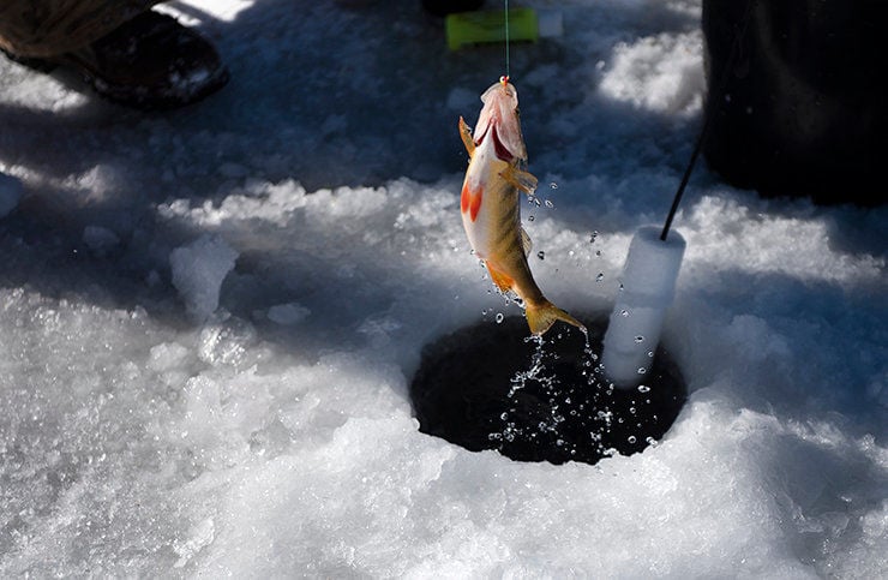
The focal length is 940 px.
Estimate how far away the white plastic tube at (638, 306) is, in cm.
183.0
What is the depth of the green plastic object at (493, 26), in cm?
294.7
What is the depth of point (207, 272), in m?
2.201
